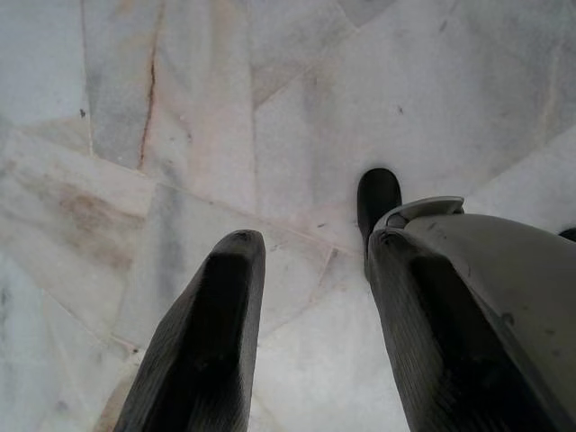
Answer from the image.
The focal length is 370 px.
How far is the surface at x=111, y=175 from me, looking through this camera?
28in or so.
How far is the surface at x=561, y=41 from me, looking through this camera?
23in or so.
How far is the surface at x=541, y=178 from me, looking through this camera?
23in or so.
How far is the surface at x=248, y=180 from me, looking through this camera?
26in or so.
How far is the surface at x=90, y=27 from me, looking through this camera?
27in or so.
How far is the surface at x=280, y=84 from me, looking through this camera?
25in or so.
